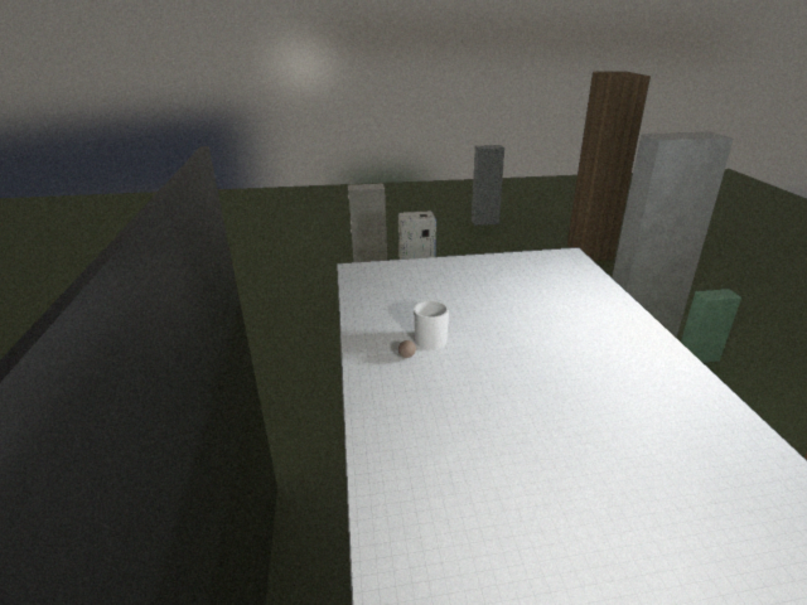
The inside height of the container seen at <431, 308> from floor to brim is 0.08 m.
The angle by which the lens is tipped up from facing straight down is 61°.
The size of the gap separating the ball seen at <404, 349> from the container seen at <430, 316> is 0.03 m.
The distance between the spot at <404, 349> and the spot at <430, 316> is 0.09 m.
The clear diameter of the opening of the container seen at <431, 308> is 0.07 m.
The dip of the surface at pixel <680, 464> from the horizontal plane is 0°.
